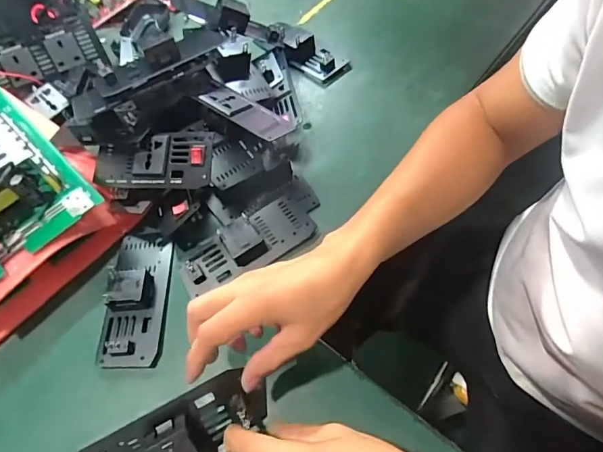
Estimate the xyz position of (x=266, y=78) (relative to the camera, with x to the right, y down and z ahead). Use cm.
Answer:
(-4.3, -17.9, 50.9)

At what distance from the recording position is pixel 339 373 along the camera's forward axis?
365 mm

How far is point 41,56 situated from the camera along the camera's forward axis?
572mm

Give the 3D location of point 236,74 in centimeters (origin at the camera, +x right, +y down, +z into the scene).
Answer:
(-7.4, -17.2, 47.9)

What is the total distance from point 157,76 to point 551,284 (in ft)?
1.38

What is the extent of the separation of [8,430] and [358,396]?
0.995ft

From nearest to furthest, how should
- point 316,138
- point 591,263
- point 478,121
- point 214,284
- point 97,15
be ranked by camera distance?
point 591,263
point 478,121
point 214,284
point 316,138
point 97,15

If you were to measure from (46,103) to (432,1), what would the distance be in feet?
1.78

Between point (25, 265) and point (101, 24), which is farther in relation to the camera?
point (101, 24)

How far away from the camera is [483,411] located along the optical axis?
1.837 ft

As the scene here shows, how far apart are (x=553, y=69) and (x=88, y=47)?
1.849ft

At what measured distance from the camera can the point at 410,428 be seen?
1.118 ft

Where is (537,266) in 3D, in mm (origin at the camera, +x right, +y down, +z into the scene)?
(222, 38, 385)

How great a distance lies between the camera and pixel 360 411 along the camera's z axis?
35.3 cm

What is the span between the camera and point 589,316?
33.6cm

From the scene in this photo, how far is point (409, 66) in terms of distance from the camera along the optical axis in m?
0.55

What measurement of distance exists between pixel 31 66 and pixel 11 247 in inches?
12.23

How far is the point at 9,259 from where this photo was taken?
0.39 m

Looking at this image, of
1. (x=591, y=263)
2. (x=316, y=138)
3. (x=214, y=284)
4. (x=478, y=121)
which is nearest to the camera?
(x=591, y=263)

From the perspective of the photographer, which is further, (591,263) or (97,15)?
(97,15)

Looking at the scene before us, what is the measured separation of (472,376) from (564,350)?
0.847ft

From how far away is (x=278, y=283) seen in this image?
1.008ft

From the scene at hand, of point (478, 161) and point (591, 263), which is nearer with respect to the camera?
point (591, 263)
